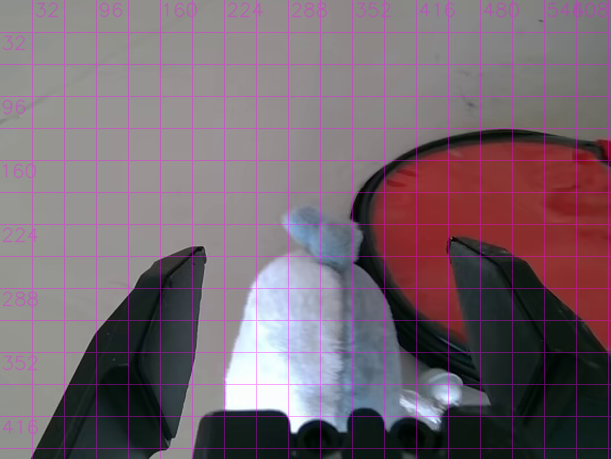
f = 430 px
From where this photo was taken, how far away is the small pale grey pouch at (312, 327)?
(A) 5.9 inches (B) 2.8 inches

(A) 5.9 inches

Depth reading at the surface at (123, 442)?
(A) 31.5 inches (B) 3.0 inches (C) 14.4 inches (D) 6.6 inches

(B) 3.0 inches

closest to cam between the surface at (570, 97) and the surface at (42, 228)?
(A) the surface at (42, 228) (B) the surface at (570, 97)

(A) the surface at (42, 228)

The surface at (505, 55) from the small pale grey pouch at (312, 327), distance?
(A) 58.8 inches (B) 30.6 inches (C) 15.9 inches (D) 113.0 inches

(C) 15.9 inches

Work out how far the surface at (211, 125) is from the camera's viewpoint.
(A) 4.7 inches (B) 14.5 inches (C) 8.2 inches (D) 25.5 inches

(B) 14.5 inches

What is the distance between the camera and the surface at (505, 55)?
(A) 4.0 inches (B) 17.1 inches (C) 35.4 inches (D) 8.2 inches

(B) 17.1 inches

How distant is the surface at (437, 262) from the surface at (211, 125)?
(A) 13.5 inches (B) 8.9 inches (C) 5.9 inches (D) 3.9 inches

(B) 8.9 inches

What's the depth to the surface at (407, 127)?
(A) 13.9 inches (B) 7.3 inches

(A) 13.9 inches

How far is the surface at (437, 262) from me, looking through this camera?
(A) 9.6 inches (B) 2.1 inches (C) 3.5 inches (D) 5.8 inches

(A) 9.6 inches

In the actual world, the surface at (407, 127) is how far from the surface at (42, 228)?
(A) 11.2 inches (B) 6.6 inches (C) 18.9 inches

(A) 11.2 inches

